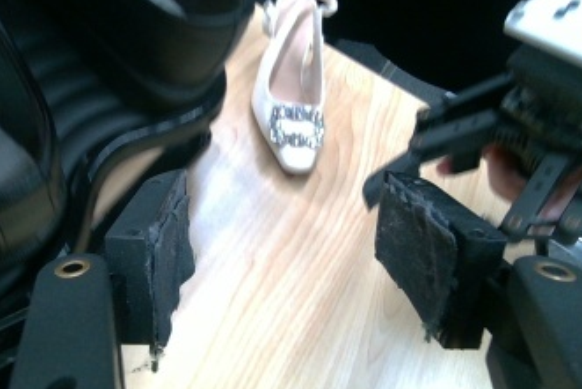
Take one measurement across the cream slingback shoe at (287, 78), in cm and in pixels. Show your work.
True size ≈ 7.3 cm
Edges: (258, 75), (322, 82)
Apparent size = √((322 − 258)² + (82 − 75)²) = 64 px
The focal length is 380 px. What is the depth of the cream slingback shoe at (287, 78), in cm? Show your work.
Distance from the camera = focal length × true size / apparent size = 380 × 7.3 / 64 = 43.3 cm
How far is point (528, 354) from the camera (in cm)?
6.3
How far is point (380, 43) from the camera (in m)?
1.370
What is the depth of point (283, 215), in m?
0.375
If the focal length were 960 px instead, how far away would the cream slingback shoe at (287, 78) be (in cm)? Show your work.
Distance from the camera = focal length × true size / apparent size = 960 × 7.3 / 64 = 109.5 cm
